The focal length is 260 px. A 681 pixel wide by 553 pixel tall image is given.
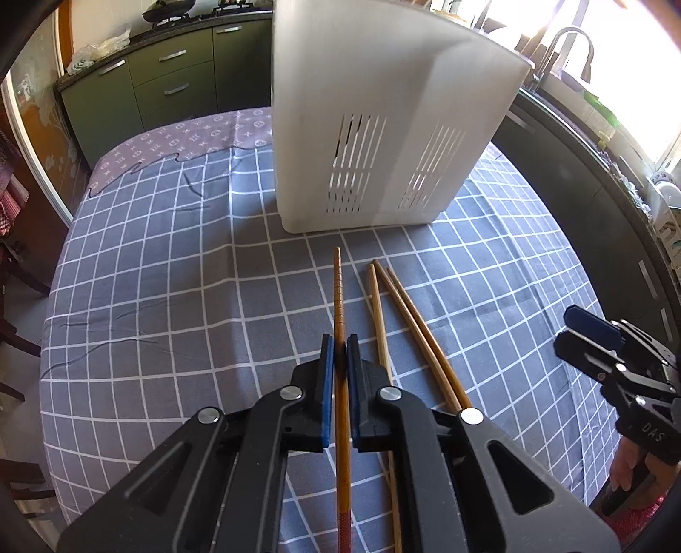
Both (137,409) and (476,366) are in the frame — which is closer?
(137,409)

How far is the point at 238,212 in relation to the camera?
0.620 ft

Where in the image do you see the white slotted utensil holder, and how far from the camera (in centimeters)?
(383, 127), 11.7 centimeters

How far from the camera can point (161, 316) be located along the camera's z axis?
5.57 inches

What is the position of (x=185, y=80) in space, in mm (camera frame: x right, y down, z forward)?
(-831, -1084, 929)

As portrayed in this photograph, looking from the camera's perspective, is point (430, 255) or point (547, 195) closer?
point (430, 255)

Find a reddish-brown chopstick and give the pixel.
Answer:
[338,293]

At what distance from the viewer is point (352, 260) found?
18.3cm

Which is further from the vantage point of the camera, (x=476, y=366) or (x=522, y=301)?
(x=522, y=301)

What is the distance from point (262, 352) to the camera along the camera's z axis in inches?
5.63

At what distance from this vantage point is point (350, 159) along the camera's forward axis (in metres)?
0.134

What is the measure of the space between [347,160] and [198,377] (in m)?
0.149

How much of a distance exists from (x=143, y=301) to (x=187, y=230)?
0.065 metres

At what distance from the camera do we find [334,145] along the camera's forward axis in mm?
123

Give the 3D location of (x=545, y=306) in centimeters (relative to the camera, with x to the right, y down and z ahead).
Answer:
(19.8, 2.7, 19.1)

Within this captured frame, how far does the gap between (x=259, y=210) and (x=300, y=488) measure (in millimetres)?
193

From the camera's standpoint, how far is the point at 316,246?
0.603ft

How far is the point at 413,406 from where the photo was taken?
0.239 ft

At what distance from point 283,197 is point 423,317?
0.119m
